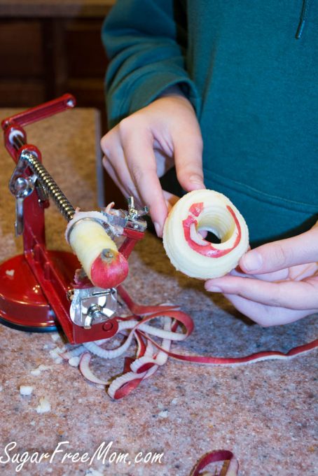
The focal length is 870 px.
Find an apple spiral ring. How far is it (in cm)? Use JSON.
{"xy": [193, 241], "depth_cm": 68.9}
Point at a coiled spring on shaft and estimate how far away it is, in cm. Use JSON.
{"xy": [49, 185], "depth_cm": 68.7}
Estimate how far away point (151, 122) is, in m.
0.791
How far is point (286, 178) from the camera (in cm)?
82.9
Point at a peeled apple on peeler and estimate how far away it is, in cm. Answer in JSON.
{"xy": [97, 250], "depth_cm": 60.2}
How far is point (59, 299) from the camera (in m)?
0.744
